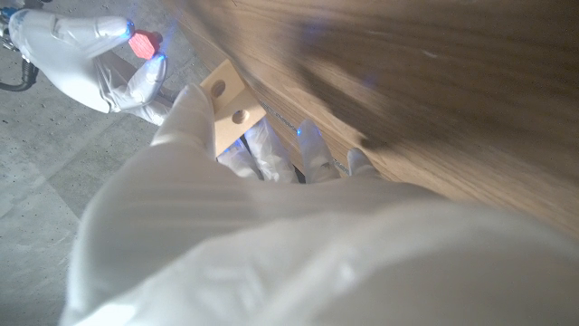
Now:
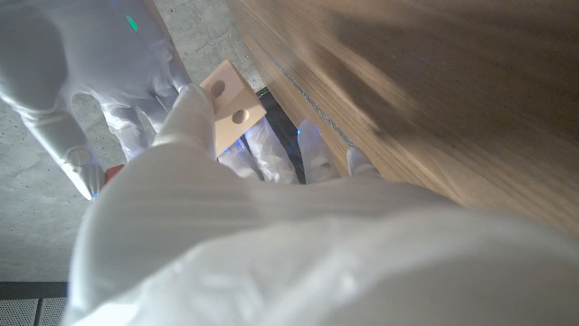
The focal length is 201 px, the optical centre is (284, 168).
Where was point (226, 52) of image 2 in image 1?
[192, 78]
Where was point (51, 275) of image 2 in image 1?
out of view
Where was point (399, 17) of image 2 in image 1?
[274, 30]
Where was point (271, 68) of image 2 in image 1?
hidden
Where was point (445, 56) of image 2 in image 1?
[297, 48]
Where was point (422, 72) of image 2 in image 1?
[295, 60]
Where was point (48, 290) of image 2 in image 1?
out of view
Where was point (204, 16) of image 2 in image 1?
[167, 50]
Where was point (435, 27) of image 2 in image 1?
[288, 33]
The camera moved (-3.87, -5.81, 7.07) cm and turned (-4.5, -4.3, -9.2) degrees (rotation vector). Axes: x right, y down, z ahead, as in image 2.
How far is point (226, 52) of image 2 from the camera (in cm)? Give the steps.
Same point in image 1: (192, 78)
Lens distortion: small, but non-square pixels can throw off triangulation
Estimated depth ≈ 75.1 cm
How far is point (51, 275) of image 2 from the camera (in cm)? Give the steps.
Same point in image 1: out of view, so can't triangulate
Estimated depth ≈ 112.0 cm
